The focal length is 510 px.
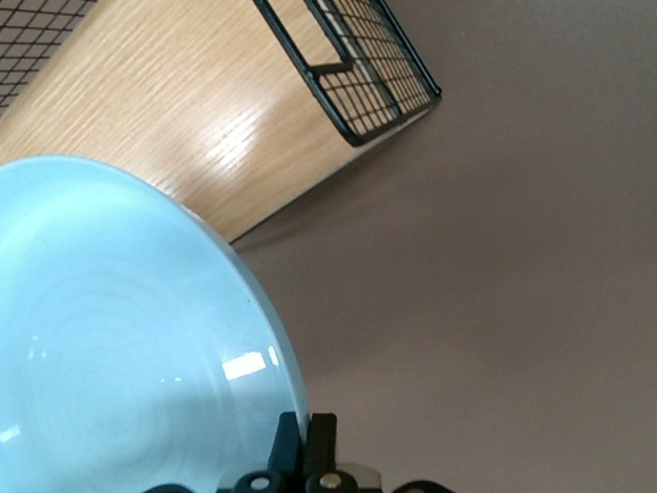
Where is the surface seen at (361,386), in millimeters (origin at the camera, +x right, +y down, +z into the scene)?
(34, 142, 514)

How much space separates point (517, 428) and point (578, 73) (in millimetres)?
316

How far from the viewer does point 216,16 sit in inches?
10.66

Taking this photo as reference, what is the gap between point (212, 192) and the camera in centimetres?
30.6

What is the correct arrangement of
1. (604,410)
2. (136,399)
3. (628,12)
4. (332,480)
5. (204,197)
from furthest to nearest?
(604,410), (628,12), (204,197), (136,399), (332,480)

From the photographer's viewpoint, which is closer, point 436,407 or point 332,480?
point 332,480

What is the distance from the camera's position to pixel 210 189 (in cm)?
30.5

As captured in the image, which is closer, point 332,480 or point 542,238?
point 332,480

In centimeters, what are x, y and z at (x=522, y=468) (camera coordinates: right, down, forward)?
(18.8, 21.5, 48.5)

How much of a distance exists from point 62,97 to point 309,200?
0.213 meters

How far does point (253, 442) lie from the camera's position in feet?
0.539

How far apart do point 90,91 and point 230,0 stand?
10.8 centimetres

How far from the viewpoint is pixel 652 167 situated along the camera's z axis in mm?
365

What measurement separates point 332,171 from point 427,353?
0.260 meters

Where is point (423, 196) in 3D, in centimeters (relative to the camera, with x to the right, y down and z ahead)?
(8.0, -4.2, 42.9)

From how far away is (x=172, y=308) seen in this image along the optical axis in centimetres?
16.9

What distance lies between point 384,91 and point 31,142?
0.775ft

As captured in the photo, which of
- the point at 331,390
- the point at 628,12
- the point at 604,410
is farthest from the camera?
the point at 331,390

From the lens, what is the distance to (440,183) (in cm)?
42.0

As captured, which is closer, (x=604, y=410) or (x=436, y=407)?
(x=604, y=410)

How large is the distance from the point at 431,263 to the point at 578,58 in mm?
193

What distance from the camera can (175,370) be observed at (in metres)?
0.173

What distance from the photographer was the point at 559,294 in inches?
16.42
